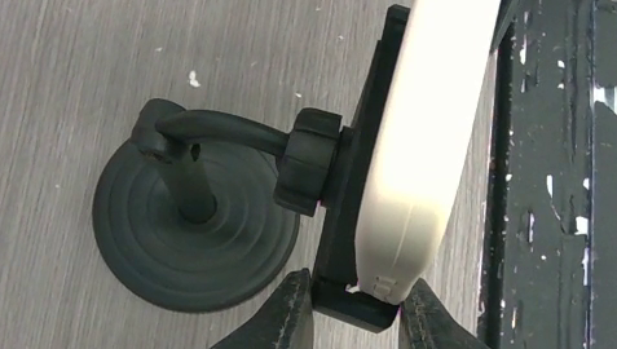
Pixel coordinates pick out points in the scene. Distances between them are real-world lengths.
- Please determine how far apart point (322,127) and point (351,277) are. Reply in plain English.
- Somewhere around 1.6in.
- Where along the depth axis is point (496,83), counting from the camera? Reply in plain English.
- It's roughly 15.0in from the lens.
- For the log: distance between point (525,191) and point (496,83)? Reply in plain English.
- Around 3.2in, point to point.
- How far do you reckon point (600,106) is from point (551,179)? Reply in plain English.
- Straight line: 2.7in.
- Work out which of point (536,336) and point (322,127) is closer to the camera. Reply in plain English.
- That would be point (322,127).
